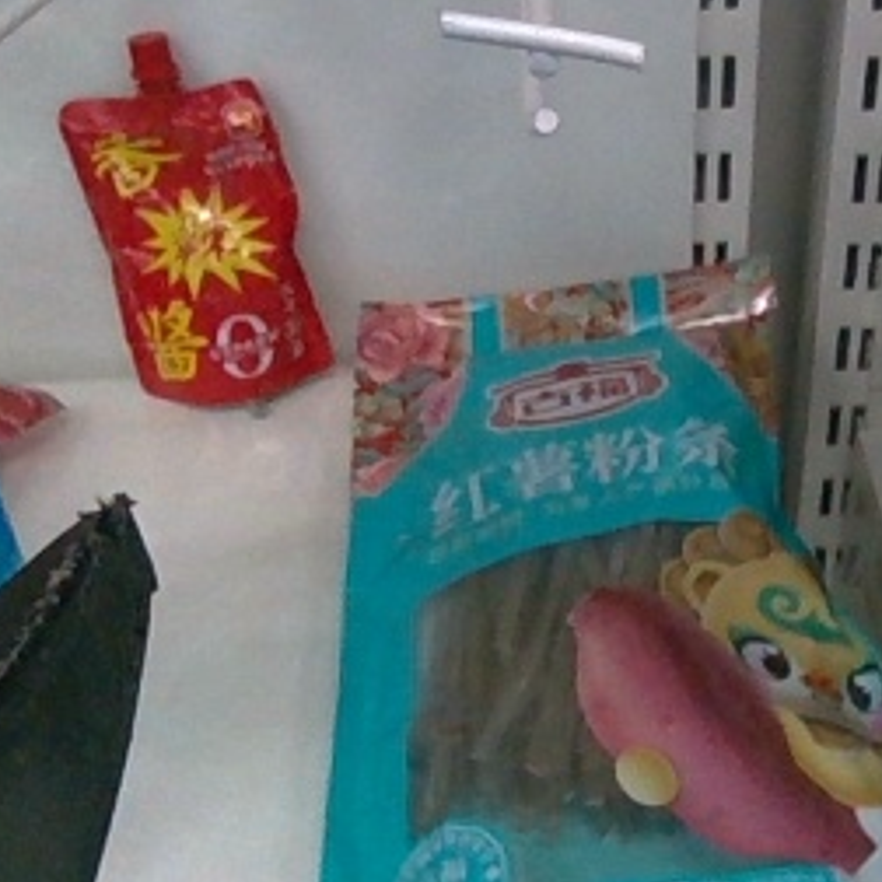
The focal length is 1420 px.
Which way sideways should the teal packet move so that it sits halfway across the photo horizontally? left
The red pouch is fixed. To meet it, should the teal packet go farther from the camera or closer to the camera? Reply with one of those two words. farther
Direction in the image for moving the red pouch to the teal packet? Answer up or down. down
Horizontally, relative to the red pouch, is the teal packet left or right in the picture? right
